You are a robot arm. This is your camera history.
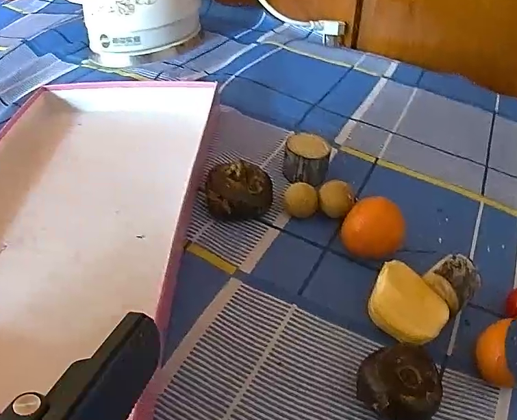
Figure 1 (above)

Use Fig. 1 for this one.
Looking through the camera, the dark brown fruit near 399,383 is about 7 in away.
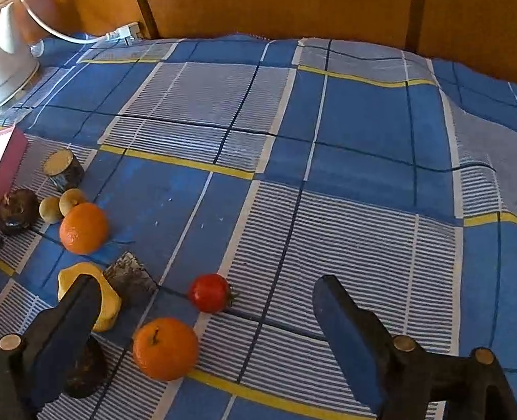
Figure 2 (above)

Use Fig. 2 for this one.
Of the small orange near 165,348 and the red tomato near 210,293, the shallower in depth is the small orange.
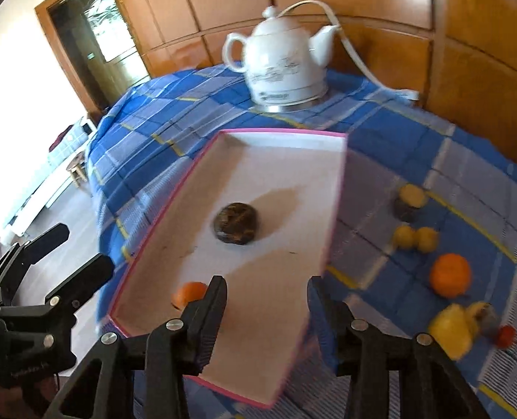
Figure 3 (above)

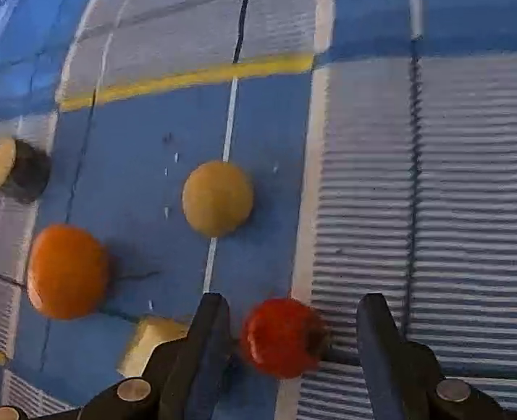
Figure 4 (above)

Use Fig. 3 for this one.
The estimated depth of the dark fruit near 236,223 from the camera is 9 in.
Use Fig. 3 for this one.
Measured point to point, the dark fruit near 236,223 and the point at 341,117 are 10 in apart.
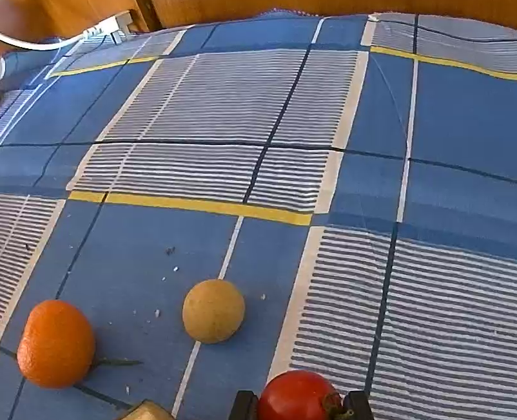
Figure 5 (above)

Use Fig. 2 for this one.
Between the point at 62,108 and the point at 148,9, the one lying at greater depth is the point at 148,9.
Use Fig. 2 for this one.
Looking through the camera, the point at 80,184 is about 10 in away.
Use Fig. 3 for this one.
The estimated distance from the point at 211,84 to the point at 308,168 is 20 in.
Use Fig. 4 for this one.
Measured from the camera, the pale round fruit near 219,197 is 6 in away.
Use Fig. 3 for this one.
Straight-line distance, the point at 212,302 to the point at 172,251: 7 in.
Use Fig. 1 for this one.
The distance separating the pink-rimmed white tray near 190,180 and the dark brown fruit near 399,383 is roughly 7 in.
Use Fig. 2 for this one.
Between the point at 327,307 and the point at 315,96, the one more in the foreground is the point at 327,307.
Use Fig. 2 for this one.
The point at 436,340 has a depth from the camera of 7 in.
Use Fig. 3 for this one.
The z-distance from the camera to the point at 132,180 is 13 in.
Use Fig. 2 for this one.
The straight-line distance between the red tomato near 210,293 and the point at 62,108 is 12 in.
